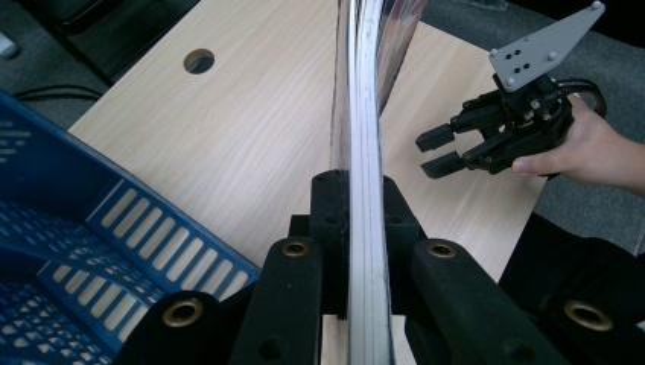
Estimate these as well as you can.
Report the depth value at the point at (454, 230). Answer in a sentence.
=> From the viewpoint of this photo, the point at (454, 230) is 404mm away.
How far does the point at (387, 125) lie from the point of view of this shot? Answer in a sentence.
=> Seen from the camera, the point at (387, 125) lies at a depth of 459mm.
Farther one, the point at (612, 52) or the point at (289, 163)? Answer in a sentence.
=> Between the point at (612, 52) and the point at (289, 163), the more distant from the lens is the point at (612, 52).
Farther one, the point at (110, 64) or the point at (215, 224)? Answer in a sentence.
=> When the point at (110, 64) and the point at (215, 224) are compared by camera distance, the farther is the point at (110, 64).
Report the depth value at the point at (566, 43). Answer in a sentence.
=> The z-distance from the camera to the point at (566, 43) is 254mm.
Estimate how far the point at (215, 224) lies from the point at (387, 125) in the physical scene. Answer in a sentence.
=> The distance of the point at (387, 125) from the point at (215, 224) is about 265mm.
